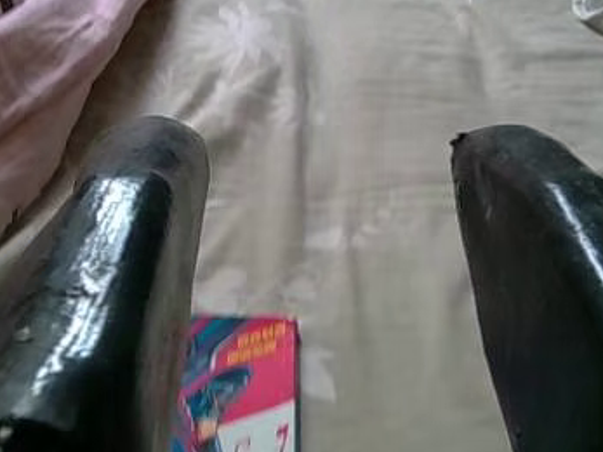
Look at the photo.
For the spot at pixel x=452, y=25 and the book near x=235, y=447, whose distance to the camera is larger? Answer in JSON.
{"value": "spot at pixel x=452, y=25"}
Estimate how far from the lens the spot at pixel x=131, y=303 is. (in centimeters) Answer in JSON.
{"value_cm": 6.2}
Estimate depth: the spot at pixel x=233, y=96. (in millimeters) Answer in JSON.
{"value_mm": 542}
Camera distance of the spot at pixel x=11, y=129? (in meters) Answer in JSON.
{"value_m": 0.461}
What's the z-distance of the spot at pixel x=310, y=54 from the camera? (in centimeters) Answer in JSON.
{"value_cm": 59.0}
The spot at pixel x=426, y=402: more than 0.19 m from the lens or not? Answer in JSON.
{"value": true}
